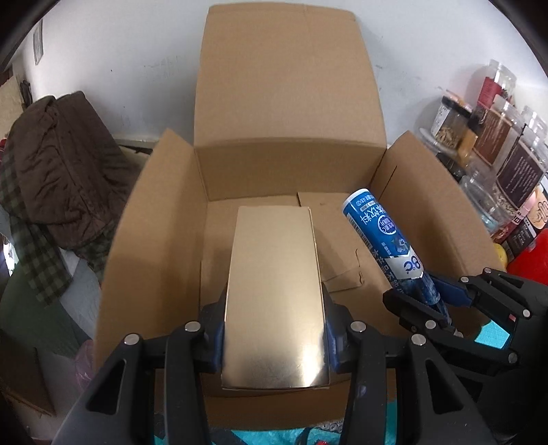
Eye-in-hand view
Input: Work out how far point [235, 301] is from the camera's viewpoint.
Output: I'd say 8.9cm.
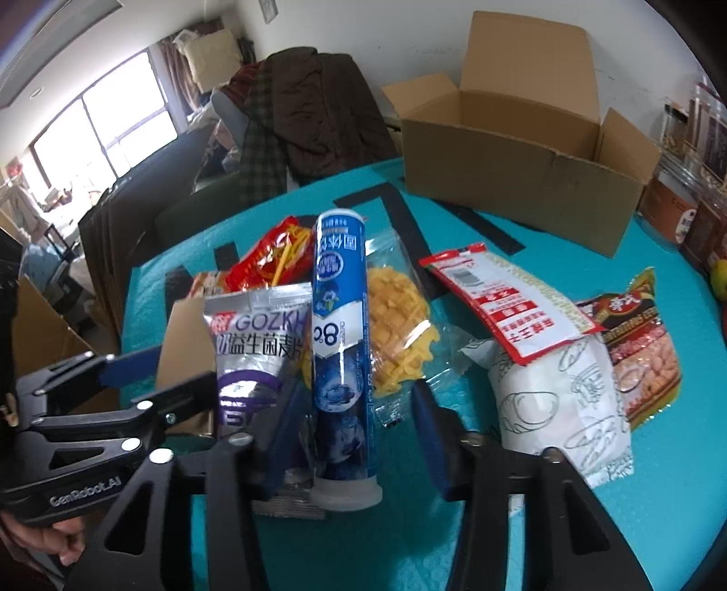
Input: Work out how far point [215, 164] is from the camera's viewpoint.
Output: I'd say 136.4cm.
